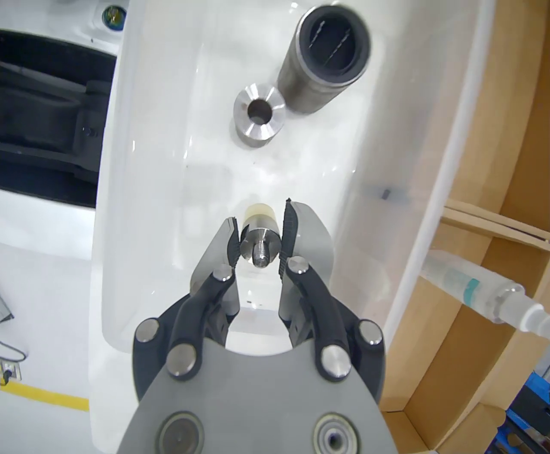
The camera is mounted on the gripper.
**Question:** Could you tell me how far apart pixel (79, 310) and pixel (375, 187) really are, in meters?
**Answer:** 1.087

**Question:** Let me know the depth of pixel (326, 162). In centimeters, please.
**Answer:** 20.6

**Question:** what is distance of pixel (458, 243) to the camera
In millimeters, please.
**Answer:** 241

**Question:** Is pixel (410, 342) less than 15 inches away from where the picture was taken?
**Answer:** yes

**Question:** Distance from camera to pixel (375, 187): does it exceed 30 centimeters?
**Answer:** no

